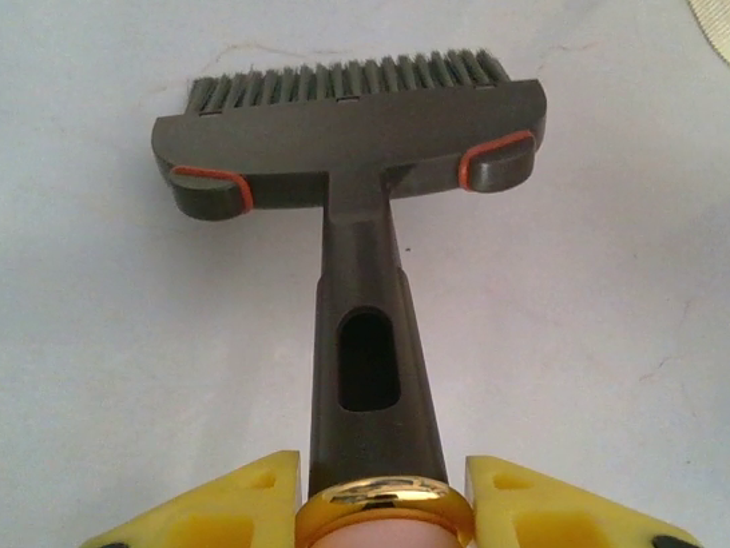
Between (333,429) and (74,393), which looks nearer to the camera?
(333,429)

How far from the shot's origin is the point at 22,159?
21.0 centimetres

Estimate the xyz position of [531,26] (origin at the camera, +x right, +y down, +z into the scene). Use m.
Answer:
(0.124, -0.185, 0.390)

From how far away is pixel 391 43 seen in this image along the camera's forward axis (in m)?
0.321

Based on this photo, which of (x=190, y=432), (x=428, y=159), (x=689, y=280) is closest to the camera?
(x=428, y=159)

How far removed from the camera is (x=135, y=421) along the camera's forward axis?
0.189 metres

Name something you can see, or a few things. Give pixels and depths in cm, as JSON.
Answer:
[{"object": "brush", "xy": [354, 169], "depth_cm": 16.2}]

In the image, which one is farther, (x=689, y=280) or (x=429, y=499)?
(x=689, y=280)

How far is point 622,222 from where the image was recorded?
34.4cm

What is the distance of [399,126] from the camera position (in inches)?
7.05

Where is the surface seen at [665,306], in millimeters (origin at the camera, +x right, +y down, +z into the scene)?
(192, 21, 328)

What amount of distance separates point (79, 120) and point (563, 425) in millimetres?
265

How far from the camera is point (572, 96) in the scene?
37.7 cm

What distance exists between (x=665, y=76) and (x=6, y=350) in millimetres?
502

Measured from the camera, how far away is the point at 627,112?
15.70 inches

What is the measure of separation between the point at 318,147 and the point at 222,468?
121 mm

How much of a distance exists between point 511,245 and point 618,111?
0.182 m

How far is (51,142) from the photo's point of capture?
0.713ft
